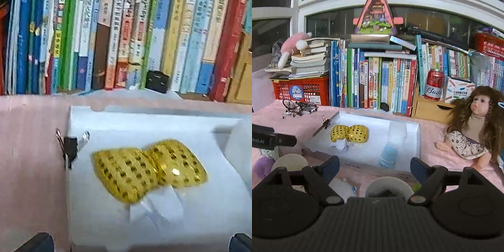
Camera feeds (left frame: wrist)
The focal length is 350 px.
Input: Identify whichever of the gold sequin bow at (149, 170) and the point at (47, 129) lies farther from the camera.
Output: The point at (47, 129).
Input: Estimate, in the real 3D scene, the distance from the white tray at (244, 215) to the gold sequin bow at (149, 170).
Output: About 114 mm.
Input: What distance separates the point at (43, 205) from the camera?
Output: About 330 mm.
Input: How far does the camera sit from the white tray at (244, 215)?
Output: About 345 mm.
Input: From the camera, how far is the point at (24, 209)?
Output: About 322 mm.
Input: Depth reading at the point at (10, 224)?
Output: About 303 mm.
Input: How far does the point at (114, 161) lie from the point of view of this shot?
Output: About 351 mm.
